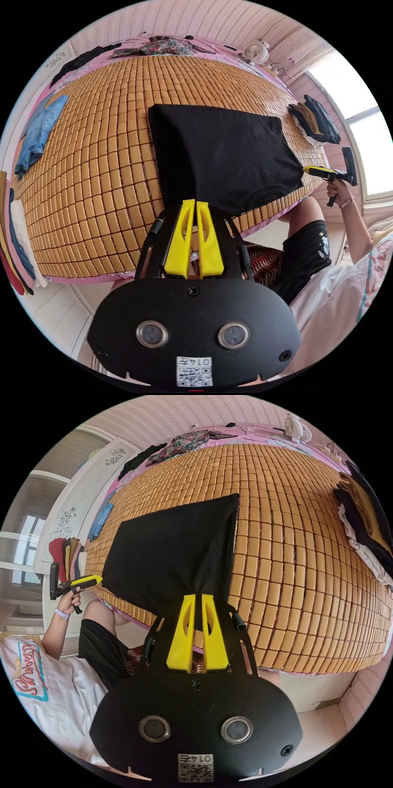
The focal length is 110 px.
So which is further, pixel x=106, y=562 or pixel x=102, y=534?
Options: pixel x=106, y=562 | pixel x=102, y=534
Answer: pixel x=102, y=534
Quick one: pixel x=222, y=525 or pixel x=152, y=603, which is farther out from the camera?
Options: pixel x=152, y=603 | pixel x=222, y=525
Answer: pixel x=152, y=603
Depth of pixel x=252, y=607 from the viewer?
Options: 28 cm | 12 cm | 18 cm
Answer: 18 cm
For this image, determine the depth of pixel x=135, y=545.
Options: 17 cm | 10 cm | 31 cm
Answer: 31 cm
So how far away from us is pixel x=170, y=570 in this picture?
Options: 45 cm | 24 cm
Answer: 24 cm
